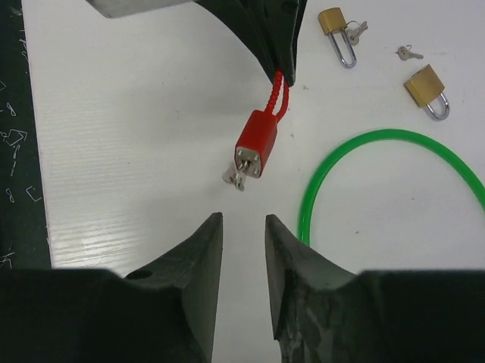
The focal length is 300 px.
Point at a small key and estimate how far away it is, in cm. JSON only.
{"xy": [403, 52], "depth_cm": 39.1}
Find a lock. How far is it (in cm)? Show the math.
Pixel: (425, 87)
Endpoints: (416, 73), (446, 117)
Span in the image = √((446 − 416)² + (117 − 73)²) = 53 px
Actual span ≈ 7.2 cm
Depth = focal length × actual span ÷ span in the image = 300 × 7.2 ÷ 53 = 40.8 cm
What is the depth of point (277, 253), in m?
0.095
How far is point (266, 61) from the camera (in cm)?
19.0
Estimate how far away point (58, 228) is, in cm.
24.0
